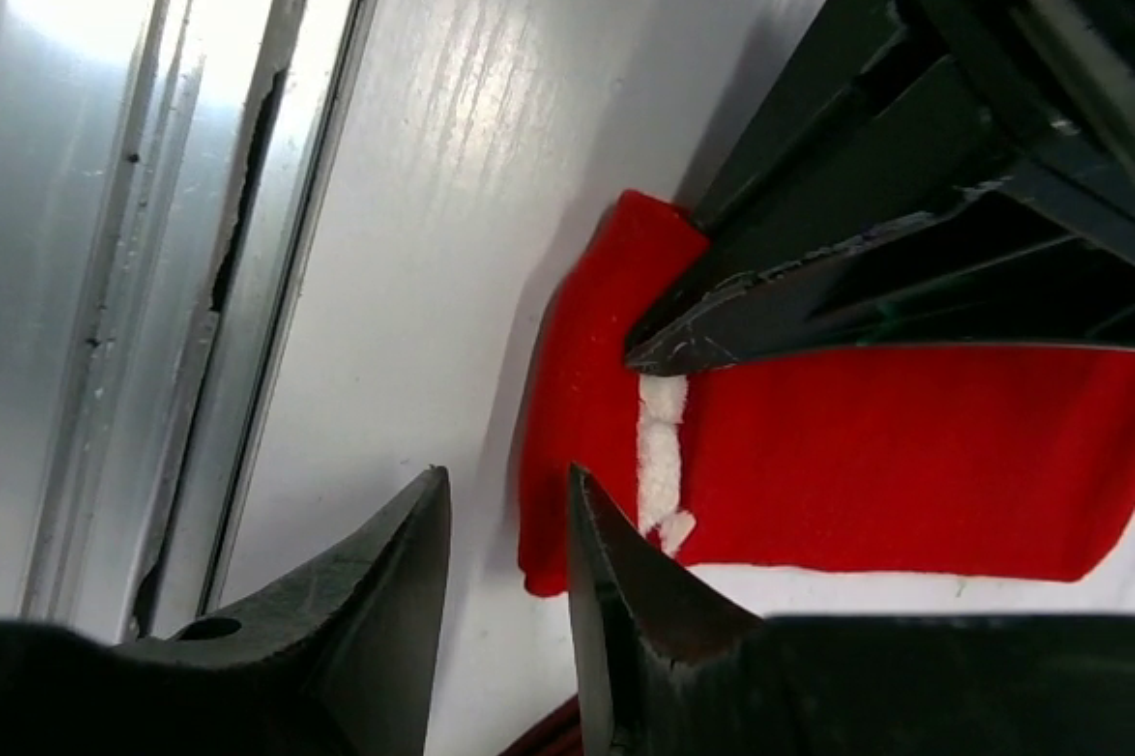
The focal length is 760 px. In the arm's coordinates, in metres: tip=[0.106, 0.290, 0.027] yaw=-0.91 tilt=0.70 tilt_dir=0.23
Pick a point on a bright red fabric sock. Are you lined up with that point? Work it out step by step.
Bright red fabric sock: at (977, 463)
Spot straight below the gripper: (474, 450)
Error right in the image ≈ 0.144 m
Error up in the image ≈ -0.018 m
Image right, in the arm's axes = (cos(yaw), sin(yaw)) = (cos(-0.91), sin(-0.91)) = (0.614, -0.790)
Image up, in the arm's axes = (-sin(yaw), cos(yaw)) = (0.790, 0.614)
Move = error right · image right + error up · image up = 0.144 · (0.614, -0.790) + (-0.018) · (0.790, 0.614) = (0.074, -0.125) m
New position = tip + move = (0.106, 0.290) + (0.074, -0.125) = (0.180, 0.165) m
Length of the move = √(0.074² + (-0.125)²) = 0.145 m
Lined up (within 0.02 m)? 0.145 ≥ 0.02, so no
